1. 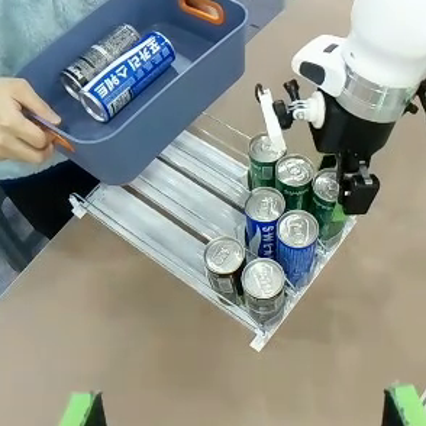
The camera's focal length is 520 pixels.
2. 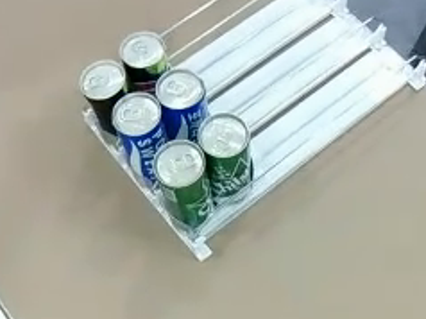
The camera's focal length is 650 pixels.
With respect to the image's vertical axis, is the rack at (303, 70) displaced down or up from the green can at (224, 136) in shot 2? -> Up.
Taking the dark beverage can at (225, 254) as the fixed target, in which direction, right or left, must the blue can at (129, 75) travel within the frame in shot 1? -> Right.
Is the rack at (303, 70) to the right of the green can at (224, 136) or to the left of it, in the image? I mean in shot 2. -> Right.
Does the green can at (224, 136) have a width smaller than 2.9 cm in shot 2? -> No.
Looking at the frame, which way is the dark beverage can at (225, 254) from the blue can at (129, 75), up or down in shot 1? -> Down.
